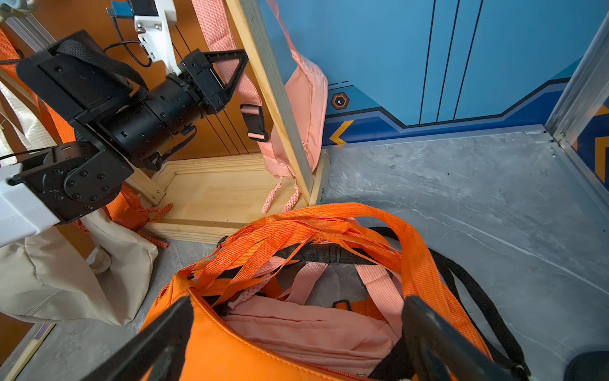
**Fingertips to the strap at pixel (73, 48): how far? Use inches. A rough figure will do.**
11

